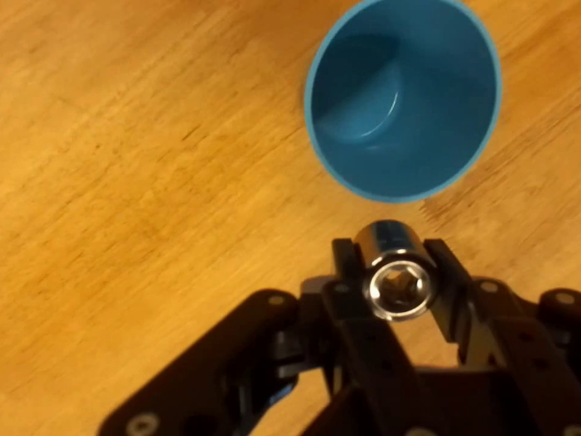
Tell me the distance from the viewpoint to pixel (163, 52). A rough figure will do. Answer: around 23 centimeters
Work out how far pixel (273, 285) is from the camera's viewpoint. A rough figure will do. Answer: around 27 centimeters
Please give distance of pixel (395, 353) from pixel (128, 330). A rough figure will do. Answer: around 22 centimeters
